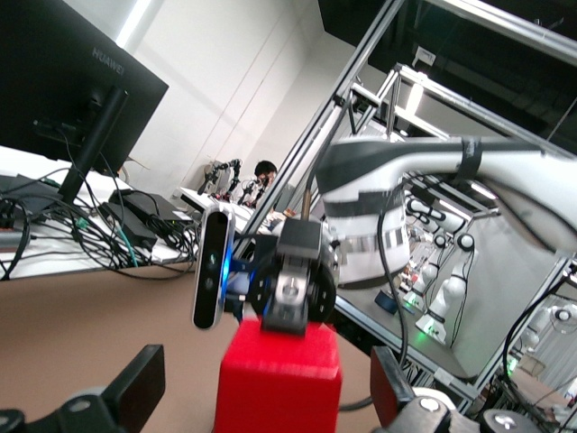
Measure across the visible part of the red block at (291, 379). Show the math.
Physical size ≈ 7.4 cm
Opposite edges: (220, 375), (341, 382)
Size in pixels = √((341 - 220)² + (382 - 375)²) = 121 px
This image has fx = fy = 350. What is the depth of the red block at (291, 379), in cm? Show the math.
Distance = focal length × physical size / size in pixels = 350 × 7.4 / 121 = 21.4 cm
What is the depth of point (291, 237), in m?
0.311
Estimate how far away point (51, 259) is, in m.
0.650
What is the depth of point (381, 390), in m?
0.131
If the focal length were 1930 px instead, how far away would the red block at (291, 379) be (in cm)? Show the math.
Distance = focal length × physical size / size in pixels = 1930 × 7.4 / 121 = 118.0 cm
